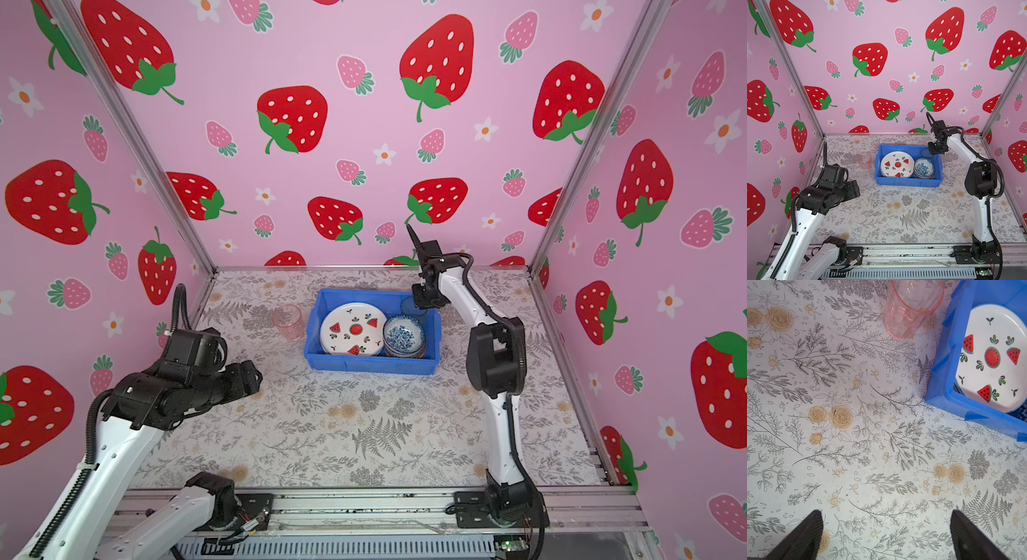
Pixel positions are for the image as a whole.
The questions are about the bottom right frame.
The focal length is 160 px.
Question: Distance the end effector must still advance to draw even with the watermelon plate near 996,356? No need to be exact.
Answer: approximately 12 inches

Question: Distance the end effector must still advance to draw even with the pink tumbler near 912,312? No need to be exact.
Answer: approximately 9 inches

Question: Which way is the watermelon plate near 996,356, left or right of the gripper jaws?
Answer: right

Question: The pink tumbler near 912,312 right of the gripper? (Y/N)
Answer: Y

